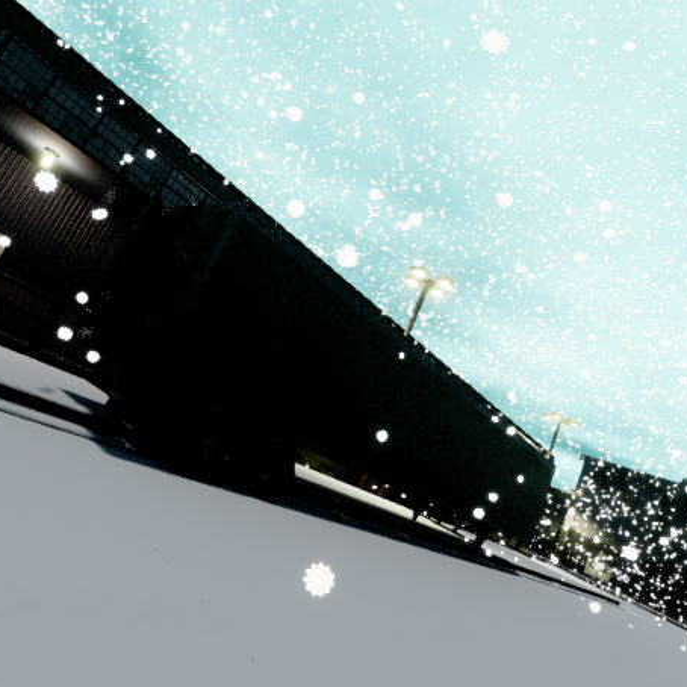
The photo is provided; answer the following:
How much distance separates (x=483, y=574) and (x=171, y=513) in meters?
10.1

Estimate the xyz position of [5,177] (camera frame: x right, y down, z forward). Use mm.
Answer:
(-10183, -4981, 13958)

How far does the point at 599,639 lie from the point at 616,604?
21.6m

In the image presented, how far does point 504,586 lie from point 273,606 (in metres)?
10.2

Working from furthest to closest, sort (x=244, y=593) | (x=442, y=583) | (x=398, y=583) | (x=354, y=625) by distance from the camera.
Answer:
(x=442, y=583)
(x=398, y=583)
(x=354, y=625)
(x=244, y=593)

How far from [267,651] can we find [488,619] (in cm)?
515

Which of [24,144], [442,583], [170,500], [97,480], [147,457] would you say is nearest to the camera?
[97,480]

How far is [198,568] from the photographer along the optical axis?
12.1 ft

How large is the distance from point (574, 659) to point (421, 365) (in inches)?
219

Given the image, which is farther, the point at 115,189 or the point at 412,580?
the point at 115,189

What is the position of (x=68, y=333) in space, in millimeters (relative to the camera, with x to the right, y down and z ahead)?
(-3635, -134, 6193)

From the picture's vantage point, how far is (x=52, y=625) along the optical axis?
2137 millimetres

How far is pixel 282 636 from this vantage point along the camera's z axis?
3162 millimetres

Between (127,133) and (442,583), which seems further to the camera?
(127,133)

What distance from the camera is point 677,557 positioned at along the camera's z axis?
6298cm

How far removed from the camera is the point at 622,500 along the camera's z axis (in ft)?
227

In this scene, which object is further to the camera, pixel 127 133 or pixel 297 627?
pixel 127 133

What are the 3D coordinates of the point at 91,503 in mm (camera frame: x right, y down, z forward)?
(-2105, 1324, 3930)

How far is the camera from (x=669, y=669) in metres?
10.8

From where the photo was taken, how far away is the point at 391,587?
239 inches

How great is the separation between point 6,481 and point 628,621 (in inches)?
920

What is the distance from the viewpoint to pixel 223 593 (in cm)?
339

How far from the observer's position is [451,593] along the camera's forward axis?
7.63 meters
